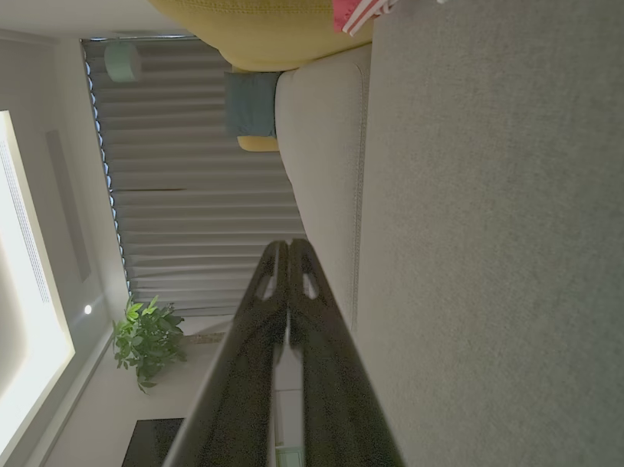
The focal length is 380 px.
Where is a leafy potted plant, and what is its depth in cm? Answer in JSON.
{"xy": [147, 338], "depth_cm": 351.1}
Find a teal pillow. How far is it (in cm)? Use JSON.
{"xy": [252, 125], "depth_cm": 279.3}
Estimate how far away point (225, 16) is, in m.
0.51
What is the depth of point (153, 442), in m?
2.86
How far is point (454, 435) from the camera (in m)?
0.23
